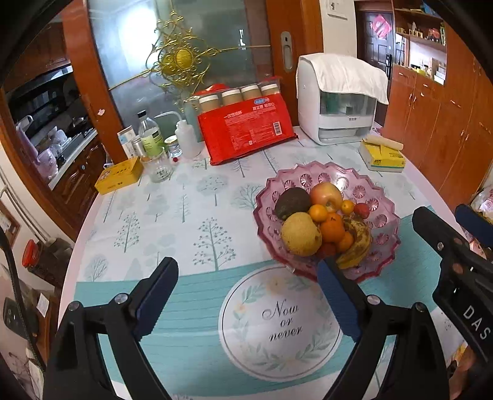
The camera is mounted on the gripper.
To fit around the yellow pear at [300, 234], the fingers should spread 5.6 centimetres.
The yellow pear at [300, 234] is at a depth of 26.9 centimetres.
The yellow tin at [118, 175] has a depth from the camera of 52.7 centimetres.
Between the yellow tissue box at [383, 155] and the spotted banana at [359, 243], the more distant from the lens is the yellow tissue box.
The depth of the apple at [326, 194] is 33.1 centimetres.
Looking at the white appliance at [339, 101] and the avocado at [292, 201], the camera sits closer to the avocado.
